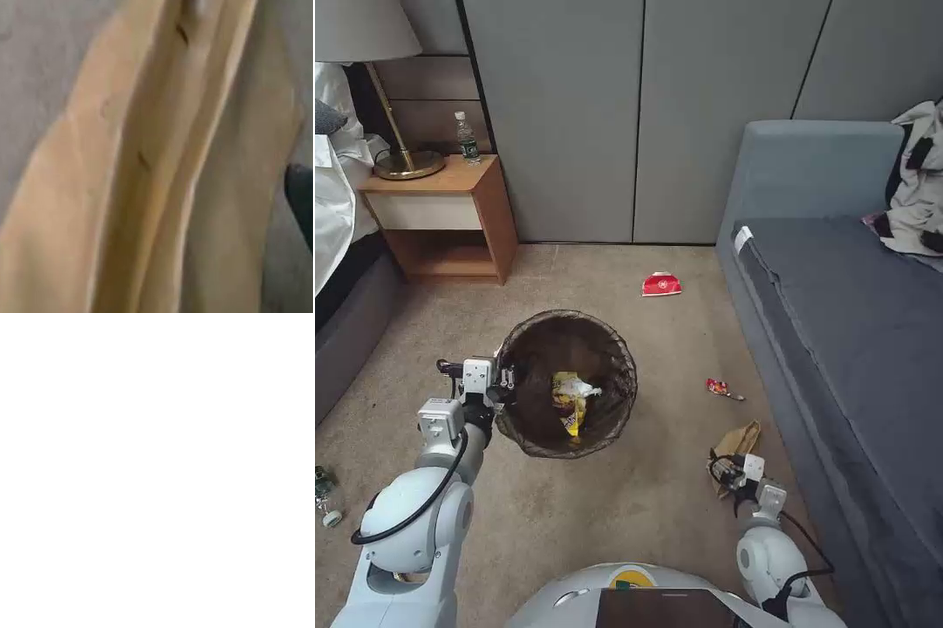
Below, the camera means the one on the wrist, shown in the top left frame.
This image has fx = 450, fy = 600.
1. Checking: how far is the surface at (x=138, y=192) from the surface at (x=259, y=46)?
approx 7.5 cm
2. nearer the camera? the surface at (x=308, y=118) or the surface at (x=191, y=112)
The surface at (x=191, y=112) is nearer the lens.
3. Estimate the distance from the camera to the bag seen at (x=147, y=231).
Close to 16.3 cm.
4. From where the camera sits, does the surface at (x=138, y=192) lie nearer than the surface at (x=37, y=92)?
yes
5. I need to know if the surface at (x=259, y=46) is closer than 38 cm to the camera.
yes
